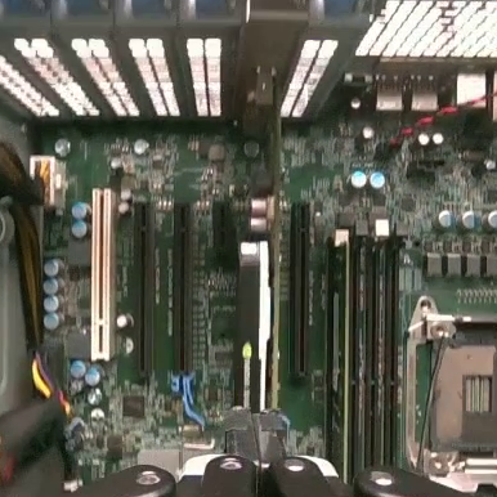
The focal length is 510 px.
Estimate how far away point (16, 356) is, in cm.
25.4
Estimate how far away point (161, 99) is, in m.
0.24
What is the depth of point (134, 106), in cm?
24.4
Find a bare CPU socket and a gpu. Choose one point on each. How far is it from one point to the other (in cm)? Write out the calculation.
Bare CPU socket: pixel (477, 397), depth ≈ 26.8 cm
Gpu: pixel (254, 319), depth ≈ 19.1 cm
Difference in the image plane ≈ 13.3 cm
Depth difference = 26.8 − 19.1 = 7.7 cm
Distance = √(difference in the image plane² + depth difference²) = √(13.3² + 7.7²) = 15.4 cm
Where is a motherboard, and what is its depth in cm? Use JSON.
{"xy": [201, 165], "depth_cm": 27.1}
